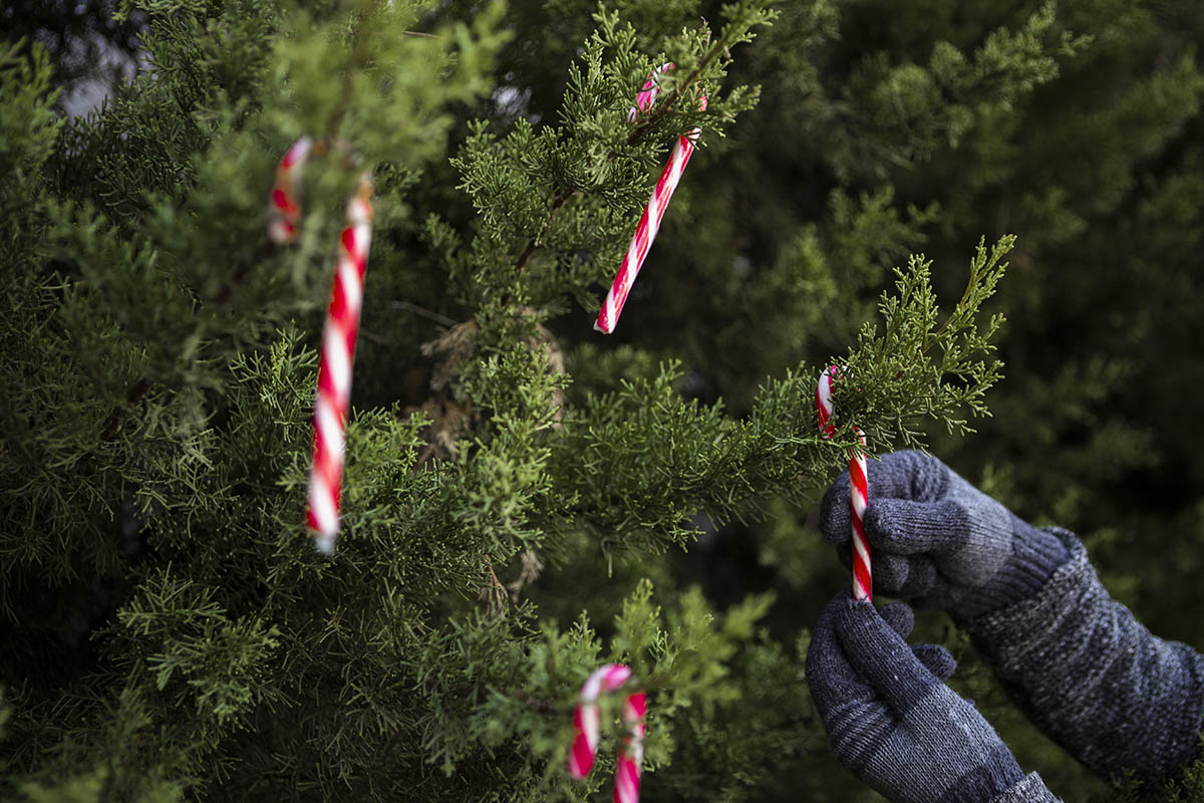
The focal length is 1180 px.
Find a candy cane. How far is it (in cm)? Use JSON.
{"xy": [332, 336], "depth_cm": 48.8}
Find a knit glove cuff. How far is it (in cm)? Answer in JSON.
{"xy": [1019, 571], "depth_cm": 66.8}
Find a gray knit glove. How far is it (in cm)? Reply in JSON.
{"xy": [943, 538], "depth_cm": 63.7}
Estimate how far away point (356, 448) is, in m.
0.534
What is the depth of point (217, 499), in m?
0.575
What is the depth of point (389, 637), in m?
0.581
